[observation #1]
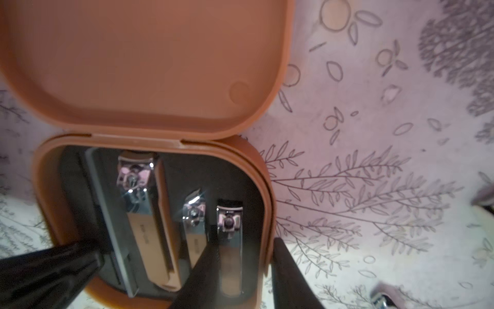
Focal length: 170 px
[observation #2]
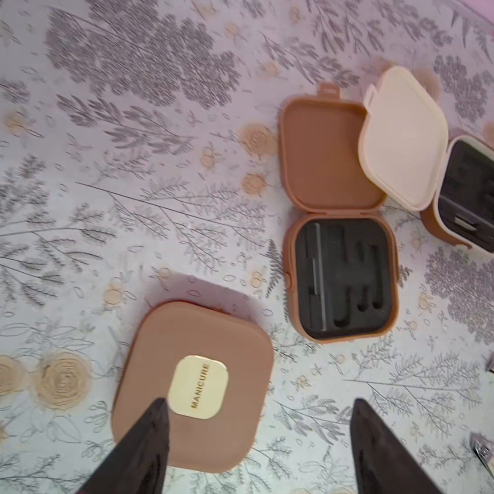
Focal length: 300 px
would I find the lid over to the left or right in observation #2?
right
